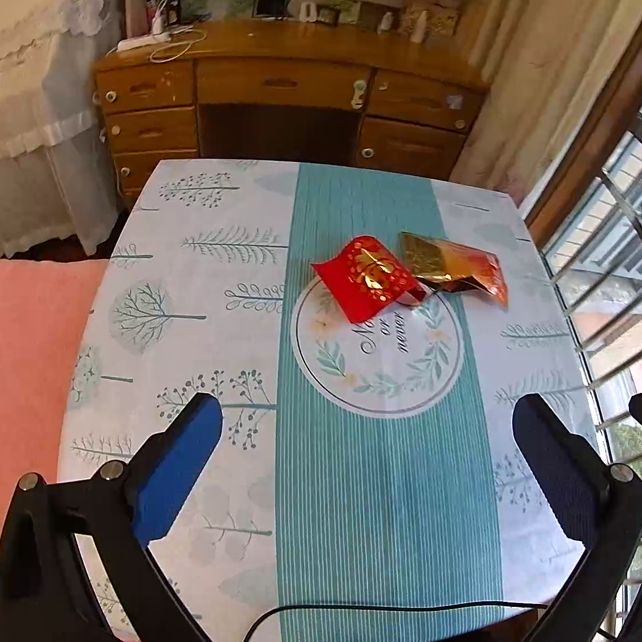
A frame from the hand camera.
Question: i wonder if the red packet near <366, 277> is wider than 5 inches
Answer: no

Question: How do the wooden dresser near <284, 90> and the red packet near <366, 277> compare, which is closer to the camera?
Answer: the red packet

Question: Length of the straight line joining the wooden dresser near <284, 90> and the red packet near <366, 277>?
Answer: 71.4 centimetres

